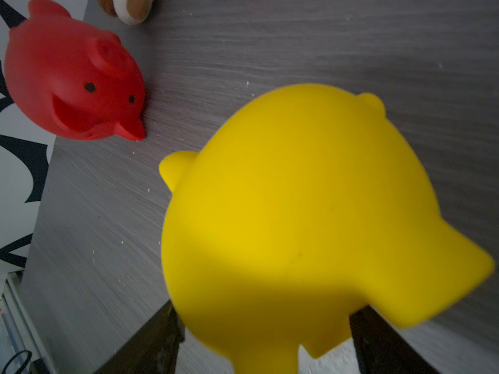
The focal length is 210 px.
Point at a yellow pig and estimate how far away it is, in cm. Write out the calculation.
Location: (302, 210)
Opposite edges: (226, 122), (352, 313)
Span in pixels = sqrt((352 - 226)**2 + (313 - 122)**2) = 229 px
Physical span ~ 7.4 cm
Depth = focal length * physical span / span in pixels = 210 * 7.4 / 229 = 6.8 cm
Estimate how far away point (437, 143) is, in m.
0.12
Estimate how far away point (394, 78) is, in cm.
13.3
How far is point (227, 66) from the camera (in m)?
0.20
